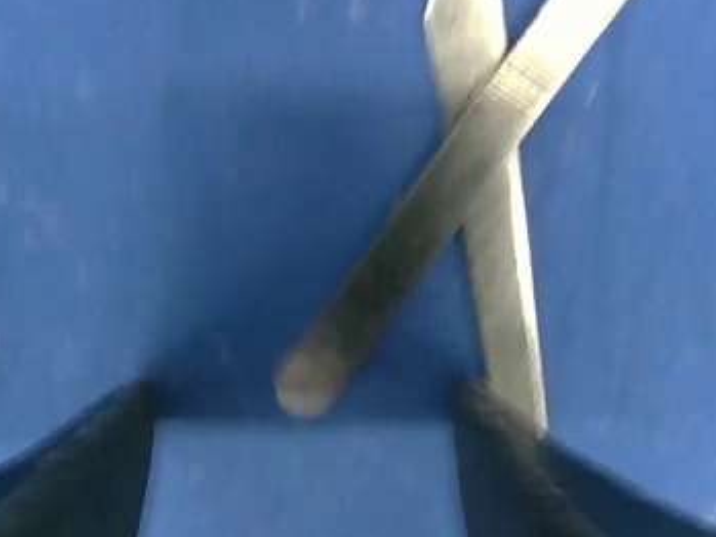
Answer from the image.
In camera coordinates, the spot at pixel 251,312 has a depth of 14.1 centimeters.
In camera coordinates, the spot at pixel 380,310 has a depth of 14.1 centimeters.
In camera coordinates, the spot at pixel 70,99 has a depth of 12.3 centimeters.
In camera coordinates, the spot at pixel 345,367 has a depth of 14.6 centimeters.
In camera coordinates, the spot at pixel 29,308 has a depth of 14.0 centimeters.
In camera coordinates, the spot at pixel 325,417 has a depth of 15.1 centimeters.
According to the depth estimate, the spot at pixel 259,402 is 15.0 centimeters from the camera.
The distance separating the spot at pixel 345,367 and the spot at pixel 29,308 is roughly 5.7 centimeters.
